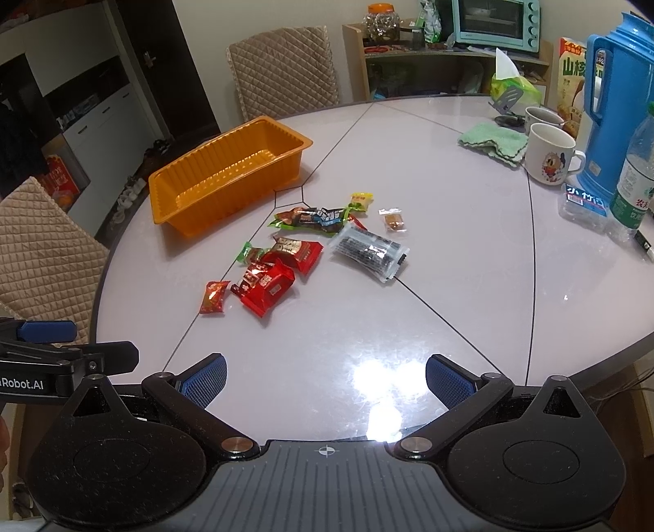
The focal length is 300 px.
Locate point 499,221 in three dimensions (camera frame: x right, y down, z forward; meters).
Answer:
(0.239, -0.085, 0.368)

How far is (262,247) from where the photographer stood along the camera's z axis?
41.3cm

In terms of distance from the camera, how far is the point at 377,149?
523mm

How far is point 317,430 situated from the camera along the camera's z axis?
25.8cm

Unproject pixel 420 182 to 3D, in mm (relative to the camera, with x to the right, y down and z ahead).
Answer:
(145, -155, 441)

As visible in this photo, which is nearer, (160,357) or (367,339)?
(367,339)

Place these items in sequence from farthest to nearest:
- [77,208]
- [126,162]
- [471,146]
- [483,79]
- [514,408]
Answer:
[126,162] → [77,208] → [483,79] → [471,146] → [514,408]

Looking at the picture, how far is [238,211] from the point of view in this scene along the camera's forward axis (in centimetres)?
47.6

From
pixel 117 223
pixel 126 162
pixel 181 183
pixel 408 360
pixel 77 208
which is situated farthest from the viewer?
pixel 126 162

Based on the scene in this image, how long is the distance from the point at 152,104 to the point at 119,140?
0.673 metres

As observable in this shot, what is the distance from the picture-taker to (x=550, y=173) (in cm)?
36.9

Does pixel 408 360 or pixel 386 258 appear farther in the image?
pixel 386 258

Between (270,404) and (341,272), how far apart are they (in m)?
0.170

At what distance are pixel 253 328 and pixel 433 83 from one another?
61.00 inches

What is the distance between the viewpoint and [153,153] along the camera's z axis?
8.070ft

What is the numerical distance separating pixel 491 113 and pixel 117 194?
2673 mm

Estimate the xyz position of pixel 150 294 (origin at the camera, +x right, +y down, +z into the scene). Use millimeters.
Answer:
(-263, 17, 403)

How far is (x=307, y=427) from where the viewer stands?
0.262 metres

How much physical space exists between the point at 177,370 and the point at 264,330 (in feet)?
0.389

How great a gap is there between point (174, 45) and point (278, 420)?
3.290 meters

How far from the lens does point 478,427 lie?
6.5 centimetres

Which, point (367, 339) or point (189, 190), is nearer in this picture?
point (367, 339)

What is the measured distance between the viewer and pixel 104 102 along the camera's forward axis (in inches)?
69.63
